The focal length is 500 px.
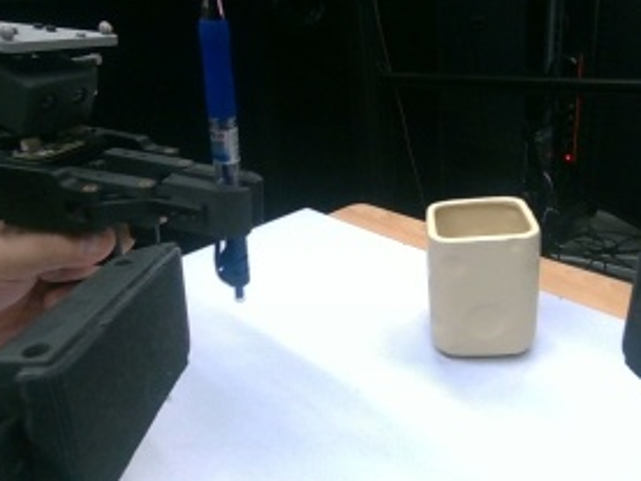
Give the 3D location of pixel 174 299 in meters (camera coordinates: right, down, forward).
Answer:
(-0.026, 0.010, 0.091)

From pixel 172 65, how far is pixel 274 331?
0.948 metres

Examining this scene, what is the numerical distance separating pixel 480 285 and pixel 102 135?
0.861 ft

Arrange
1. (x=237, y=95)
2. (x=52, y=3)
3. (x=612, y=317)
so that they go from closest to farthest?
1. (x=612, y=317)
2. (x=52, y=3)
3. (x=237, y=95)

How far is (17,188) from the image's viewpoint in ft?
0.747

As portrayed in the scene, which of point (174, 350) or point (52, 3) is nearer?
point (174, 350)

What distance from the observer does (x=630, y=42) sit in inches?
66.88

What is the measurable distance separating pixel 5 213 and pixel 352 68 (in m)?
1.390

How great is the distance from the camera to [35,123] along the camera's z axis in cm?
23.5

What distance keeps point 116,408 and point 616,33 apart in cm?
214.8

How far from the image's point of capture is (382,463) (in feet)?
1.031

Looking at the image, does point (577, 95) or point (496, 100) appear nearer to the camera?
point (577, 95)

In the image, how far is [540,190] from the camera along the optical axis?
1867mm

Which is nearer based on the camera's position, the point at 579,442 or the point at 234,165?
the point at 234,165

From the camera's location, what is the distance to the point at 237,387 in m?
0.399

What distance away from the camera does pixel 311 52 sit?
4.791 ft

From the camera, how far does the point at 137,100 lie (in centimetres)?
117.1

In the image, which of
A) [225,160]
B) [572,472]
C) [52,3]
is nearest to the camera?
[225,160]

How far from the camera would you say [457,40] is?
4.731ft

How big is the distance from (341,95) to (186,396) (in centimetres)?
131.1

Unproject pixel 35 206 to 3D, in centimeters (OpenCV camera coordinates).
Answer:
(-12.5, -1.5, 22.9)

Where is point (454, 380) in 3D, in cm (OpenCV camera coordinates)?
(10.2, 10.6, 37.6)

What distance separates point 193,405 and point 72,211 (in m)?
0.208
